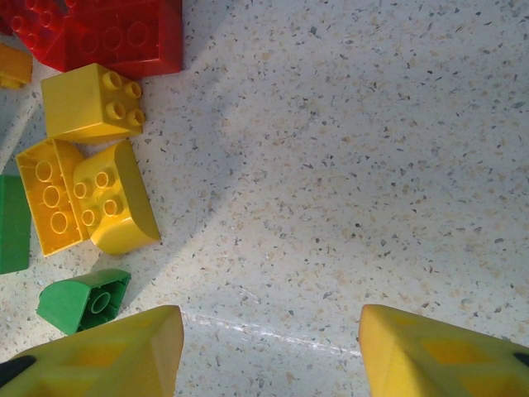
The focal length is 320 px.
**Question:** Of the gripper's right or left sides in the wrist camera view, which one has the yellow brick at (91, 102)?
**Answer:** left

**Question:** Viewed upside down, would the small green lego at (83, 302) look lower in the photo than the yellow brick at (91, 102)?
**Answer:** no

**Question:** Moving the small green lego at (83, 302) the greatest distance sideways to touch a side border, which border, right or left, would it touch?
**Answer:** right

